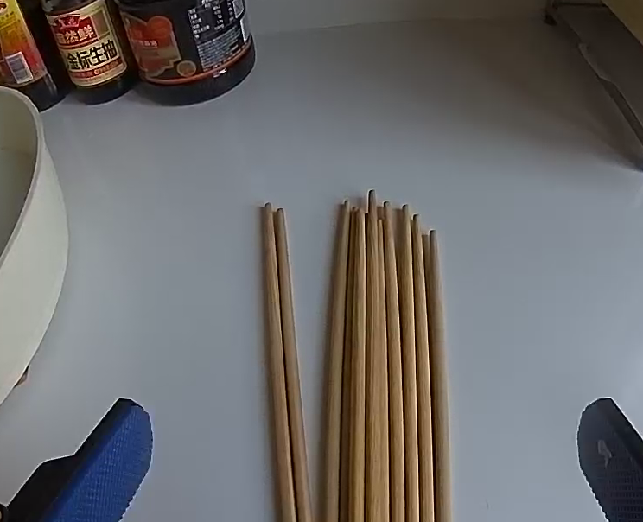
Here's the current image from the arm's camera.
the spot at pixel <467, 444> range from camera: 23.8 cm.
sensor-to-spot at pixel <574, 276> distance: 28.5 cm.
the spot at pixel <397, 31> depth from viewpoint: 44.4 cm.
